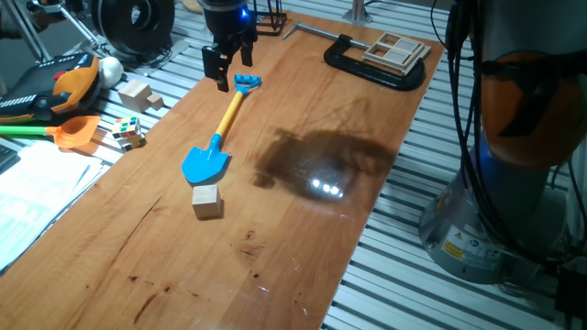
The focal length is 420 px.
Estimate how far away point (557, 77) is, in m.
0.459
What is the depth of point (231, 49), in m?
0.756
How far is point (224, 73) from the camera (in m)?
0.767
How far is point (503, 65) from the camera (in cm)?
48.5
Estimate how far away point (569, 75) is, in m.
0.456
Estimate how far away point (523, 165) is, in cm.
51.3
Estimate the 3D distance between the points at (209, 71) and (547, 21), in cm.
52.2
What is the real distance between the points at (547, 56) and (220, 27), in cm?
49.0
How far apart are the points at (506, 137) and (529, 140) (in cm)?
2.5
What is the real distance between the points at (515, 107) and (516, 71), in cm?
4.1
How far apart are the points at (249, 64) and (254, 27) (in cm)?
7.7
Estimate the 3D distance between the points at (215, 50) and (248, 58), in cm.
13.7
